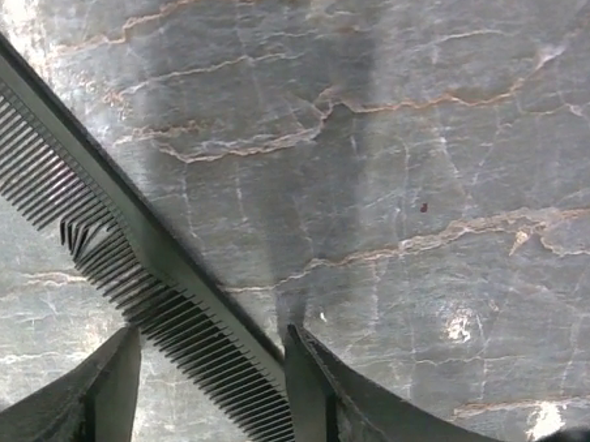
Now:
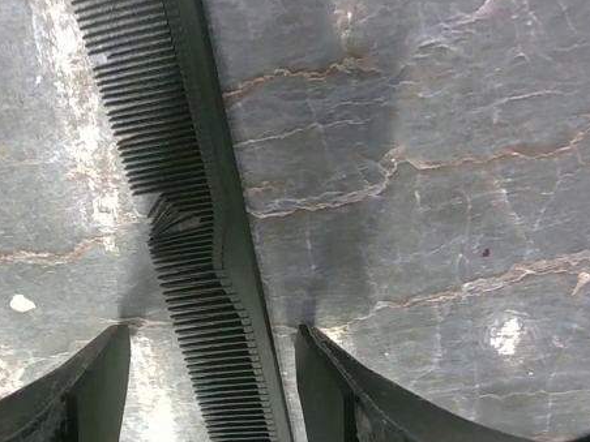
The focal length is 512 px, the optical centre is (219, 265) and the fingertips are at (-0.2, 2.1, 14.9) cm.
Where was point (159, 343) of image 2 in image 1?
[82, 301]
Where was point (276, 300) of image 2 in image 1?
[205, 255]
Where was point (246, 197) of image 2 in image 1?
[170, 138]
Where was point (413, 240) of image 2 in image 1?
[349, 192]
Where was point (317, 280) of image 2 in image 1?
[249, 234]
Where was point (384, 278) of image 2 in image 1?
[319, 233]
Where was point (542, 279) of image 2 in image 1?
[480, 238]
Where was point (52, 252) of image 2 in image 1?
out of view
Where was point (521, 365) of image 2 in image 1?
[458, 330]
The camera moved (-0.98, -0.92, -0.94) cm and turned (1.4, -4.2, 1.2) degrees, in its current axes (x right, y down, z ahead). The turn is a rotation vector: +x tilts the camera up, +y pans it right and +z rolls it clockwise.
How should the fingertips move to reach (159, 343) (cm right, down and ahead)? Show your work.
In image 1: (82, 301)
Lens distortion: small
Corrected for the turn = (82, 301) rotated by (-1.4, 4.2, -1.2) degrees = (122, 315)
Parallax in x = 122 - 159 = -37 px
Pixels from centre = 122 - 219 = -97 px
Depth = (focal length * move right - pixels from centre * move ahead) / parallax = (512 * (-0.98) - (-97) * (-0.94)) / (-37) = (-501.76 - 91.18) / (-37) = -592.94 / (-37) = 16.0 cm
Right of the camera = (x - centre x) * depth / focal length = (159 - 219) * 16.0 / 512 = -1.9 cm
Down from the camera = (y - centre y) * depth / focal length = (343 - 265) * 16.0 / 512 = 2.4 cm
Offset = (right, down, depth) - fingertips = (-1.9, 2.4, 16.0) - (-0.2, 2.1, 14.9) = (-1.7, 0.3, 1.1) cm
Would closing now pinch that exact spot? maybe
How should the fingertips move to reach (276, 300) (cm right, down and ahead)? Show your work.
In image 1: (205, 255)
Lens distortion: small
Corrected for the turn = (205, 255) rotated by (-1.4, 4.2, -1.2) degrees = (242, 267)
Parallax in x = 242 - 276 = -34 px
Pixels from centre = 242 - 219 = 23 px
Depth = (focal length * move right - pixels from centre * move ahead) / parallax = (512 * (-0.98) - 23 * (-0.94)) / (-34) = (-501.76 - (-21.62)) / (-34) = -480.14 / (-34) = 14.1 cm
Right of the camera = (x - centre x) * depth / focal length = (276 - 219) * 14.1 / 512 = 1.6 cm
Down from the camera = (y - centre y) * depth / focal length = (300 - 265) * 14.1 / 512 = 1.0 cm
Offset = (right, down, depth) - fingertips = (1.6, 1.0, 14.1) - (-0.2, 2.1, 14.9) = (1.8, -1.1, -0.8) cm
Would closing now pinch that exact spot? maybe
